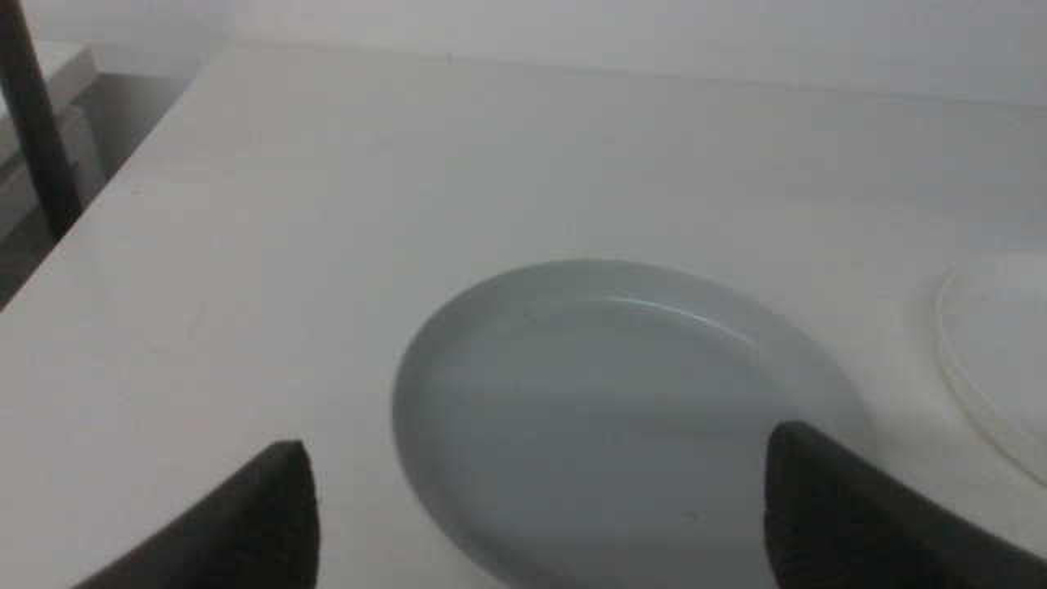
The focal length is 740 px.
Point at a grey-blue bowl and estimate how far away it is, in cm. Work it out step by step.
Location: (630, 434)
Opposite edges: (393, 424), (874, 424)
Size in the image = 874 − 393 = 481 px
Real size ≈ 18.2 cm
Depth = focal length × real size ÷ size in the image = 740 × 18.2 ÷ 481 = 28.0 cm
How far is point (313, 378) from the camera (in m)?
0.303
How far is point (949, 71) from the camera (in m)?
0.595
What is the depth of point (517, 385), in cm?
30.7
